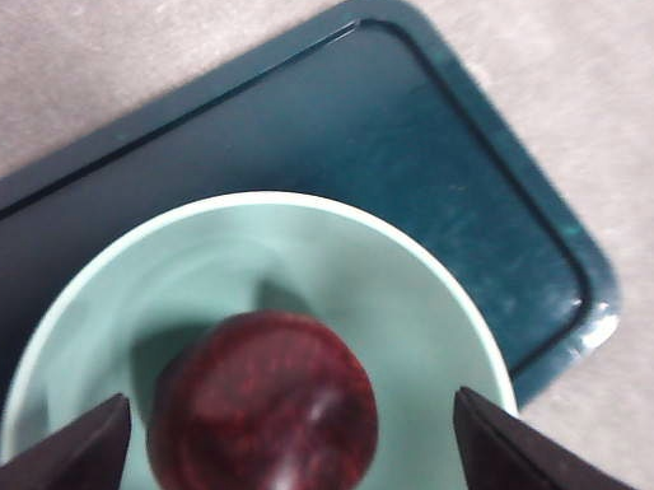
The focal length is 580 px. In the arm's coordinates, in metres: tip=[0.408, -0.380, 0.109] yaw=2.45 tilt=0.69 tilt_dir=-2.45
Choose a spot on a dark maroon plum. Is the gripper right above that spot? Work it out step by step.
Dark maroon plum: pixel (261, 428)
Going straight down, the gripper lands at: (289, 412)
Gap right in the image ≈ -0.007 m
Gap up in the image ≈ -0.004 m
Image right, in the arm's axes = (cos(yaw), sin(yaw)) = (cos(2.45), sin(2.45)) = (-0.770, 0.638)
Image up, in the arm's axes = (-sin(yaw), cos(yaw)) = (-0.638, -0.770)
Move = gap right × image right + gap up × image up = -0.007 × (-0.770, 0.638) + (-0.004) × (-0.638, -0.770) = (0.008, -0.001) m
Goal = tip + move = (0.408, -0.380) + (0.008, -0.001) = (0.416, -0.381) m
Distance to move = √(0.008² + (-0.001)²) = 0.008 m
Lined up (within 0.02 m)? 0.008 < 0.02, so yes
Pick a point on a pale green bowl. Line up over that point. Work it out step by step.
Pale green bowl: pixel (412, 307)
Going straight down, the gripper lands at: (289, 412)
Gap right in the image ≈ 0.038 m
Gap up in the image ≈ 0.030 m
Image right, in the arm's axes = (cos(yaw), sin(yaw)) = (cos(2.45), sin(2.45)) = (-0.770, 0.638)
Image up, in the arm's axes = (-sin(yaw), cos(yaw)) = (-0.638, -0.770)
Move = gap right × image right + gap up × image up = 0.038 × (-0.770, 0.638) + 0.030 × (-0.638, -0.770) = (-0.048, 0.001) m
Goal = tip + move = (0.408, -0.380) + (-0.048, 0.001) = (0.360, -0.379) m
Distance to move = √((-0.048)² + 0.001²) = 0.048 m
Lined up to begin with (within 0.02 m)? 0.048 ≥ 0.02, so no
